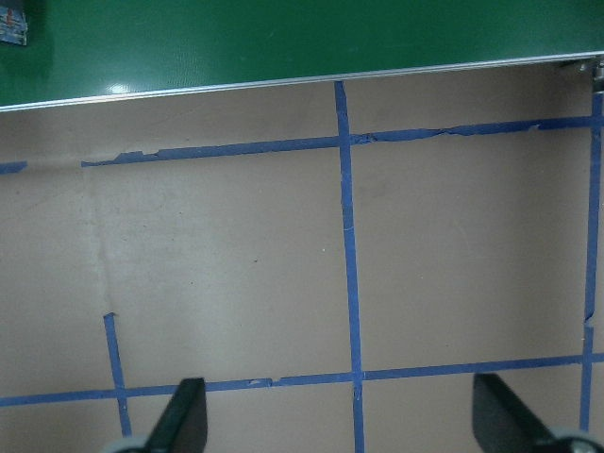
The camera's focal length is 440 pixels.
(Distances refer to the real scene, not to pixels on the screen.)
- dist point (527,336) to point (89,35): 19.0 in
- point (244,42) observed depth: 13.0 in
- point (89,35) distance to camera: 13.1 in
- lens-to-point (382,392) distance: 18.1 in
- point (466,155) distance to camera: 16.4 in
